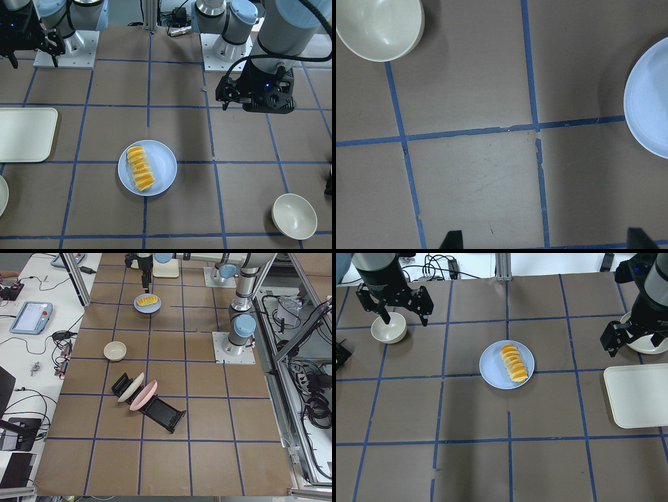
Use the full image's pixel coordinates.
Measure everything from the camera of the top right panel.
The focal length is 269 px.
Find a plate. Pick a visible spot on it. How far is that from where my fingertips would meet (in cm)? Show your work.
Where the fingertips would meet: pixel (542, 235), depth ≈ 16.0 cm
Plate: pixel (653, 109), depth ≈ 44.5 cm
Forward = object depth − fingertip depth = 44.5 − 16.0 = 28.5 cm
Right of the fingertips ≈ 20.5 cm
Down from the fingertips ≈ -10.7 cm
Distance = √(forward² + right² + down²) = √(28.5² + 20.5² + (-10.7)²) = 36.7 cm
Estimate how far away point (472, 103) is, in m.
0.460
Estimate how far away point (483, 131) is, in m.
0.469
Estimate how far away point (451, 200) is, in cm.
50.2
